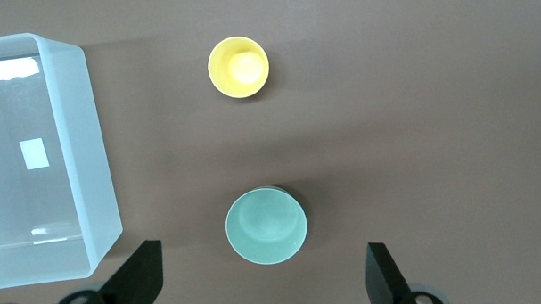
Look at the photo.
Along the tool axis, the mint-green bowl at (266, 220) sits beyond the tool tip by 0.38m.
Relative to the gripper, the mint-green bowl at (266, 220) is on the left.
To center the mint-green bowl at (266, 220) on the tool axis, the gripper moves 0.03m left and 0.14m down.
